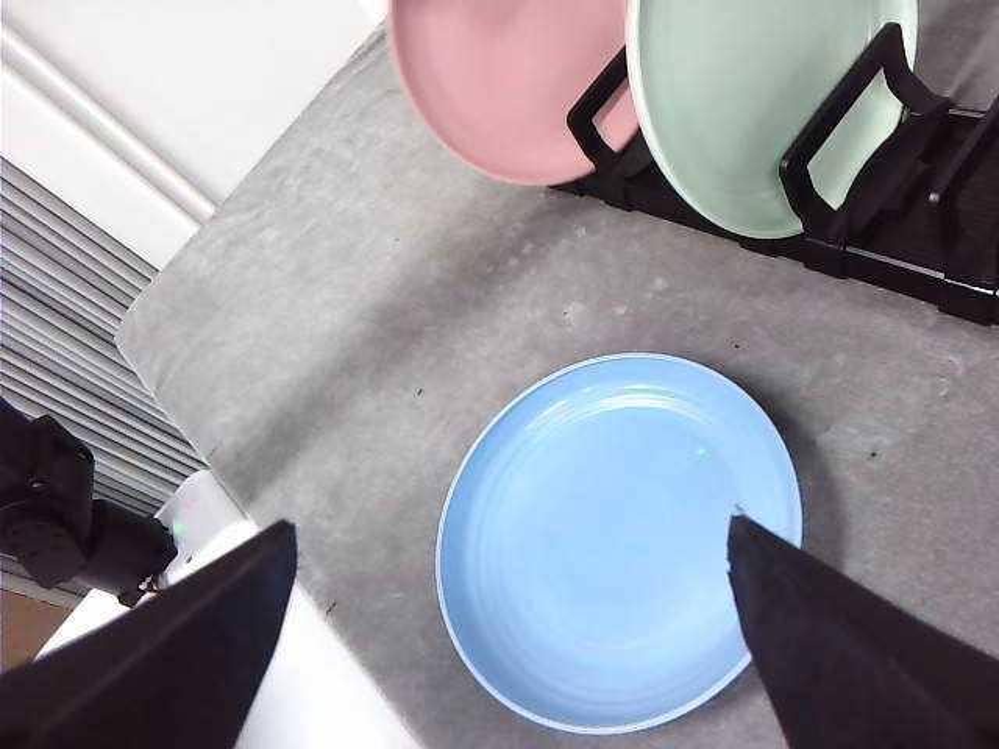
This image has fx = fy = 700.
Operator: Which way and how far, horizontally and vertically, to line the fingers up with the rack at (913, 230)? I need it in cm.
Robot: Right by 21.0 cm and up by 0.8 cm
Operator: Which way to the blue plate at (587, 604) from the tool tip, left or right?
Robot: Right
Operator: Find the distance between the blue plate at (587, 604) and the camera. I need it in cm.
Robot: Approx. 36.0 cm
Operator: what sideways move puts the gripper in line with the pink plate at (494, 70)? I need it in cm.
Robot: Left by 1.3 cm
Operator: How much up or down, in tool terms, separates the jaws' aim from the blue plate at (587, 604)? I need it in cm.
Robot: Down by 16.9 cm
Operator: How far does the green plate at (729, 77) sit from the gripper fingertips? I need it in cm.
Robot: Approx. 33.1 cm
